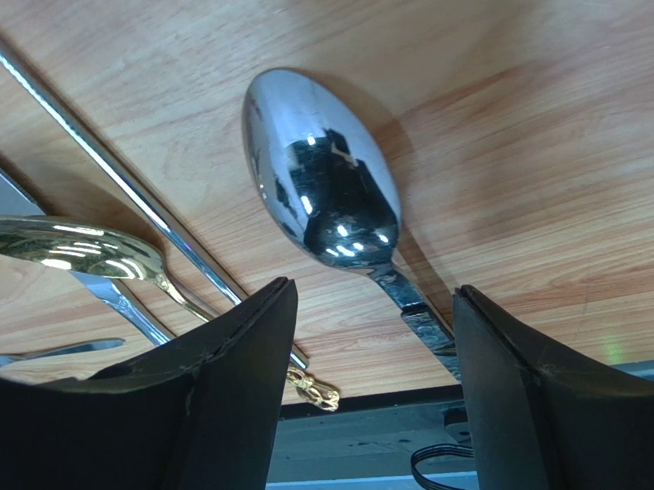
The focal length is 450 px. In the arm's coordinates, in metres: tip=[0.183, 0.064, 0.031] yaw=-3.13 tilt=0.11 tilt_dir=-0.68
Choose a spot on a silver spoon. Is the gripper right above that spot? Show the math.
Silver spoon: at (323, 185)
Spot straight below the gripper: (376, 272)
Offset right in the picture ~ -0.014 m
Offset up in the picture ~ 0.040 m
Picture right, in the arm's axes = (cos(yaw), sin(yaw)) = (cos(-3.13), sin(-3.13)) = (-1.000, -0.012)
Picture up, in the arm's axes = (-sin(yaw), cos(yaw)) = (0.012, -1.000)
Move = offset right * picture right + offset up * picture up = -0.014 * (-1.000, -0.012) + 0.040 * (0.012, -1.000) = (0.014, -0.040) m
Target = tip + move = (0.183, 0.064) + (0.014, -0.040) = (0.197, 0.024) m
Distance to move = sqrt(0.014**2 + (-0.040)**2) = 0.042 m
Lined up (within 0.02 m)? 0.042 >= 0.02, so no
